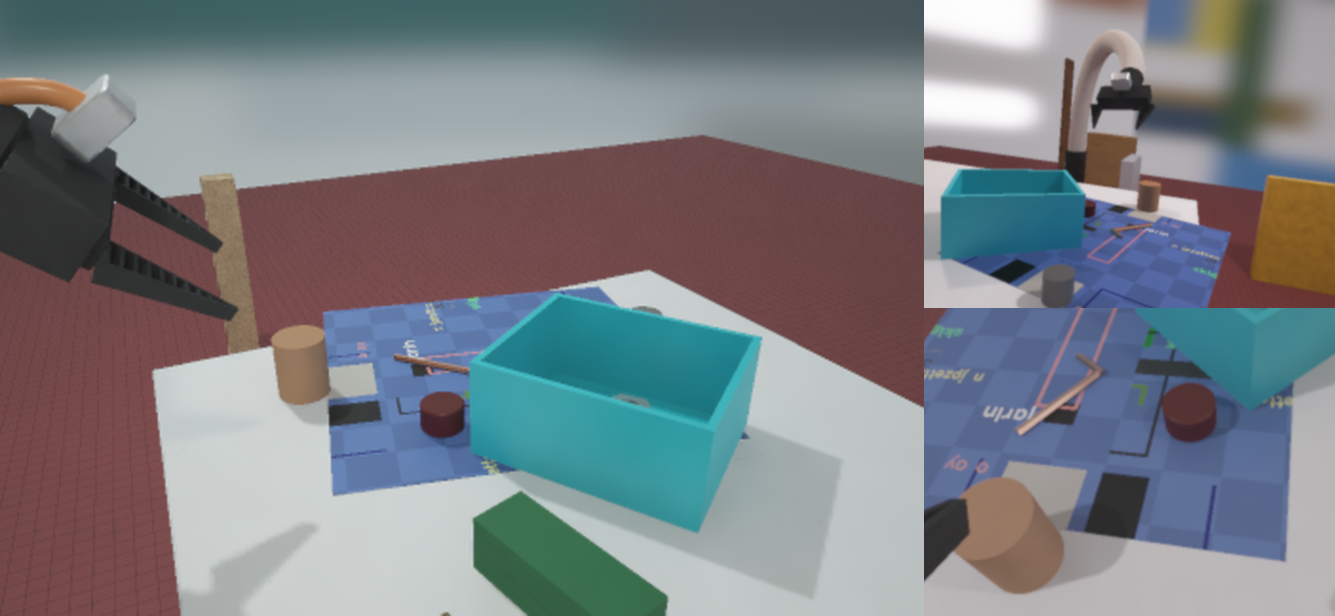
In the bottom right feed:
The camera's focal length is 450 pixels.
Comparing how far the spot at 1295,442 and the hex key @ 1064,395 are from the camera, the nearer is the spot at 1295,442.
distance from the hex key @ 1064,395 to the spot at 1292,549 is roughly 0.205 m
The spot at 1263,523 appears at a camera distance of 0.279 m.
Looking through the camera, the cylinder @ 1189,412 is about 0.306 m away.
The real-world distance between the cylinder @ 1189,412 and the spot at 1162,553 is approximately 0.095 m.
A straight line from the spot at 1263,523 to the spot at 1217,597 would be 0.055 m long.
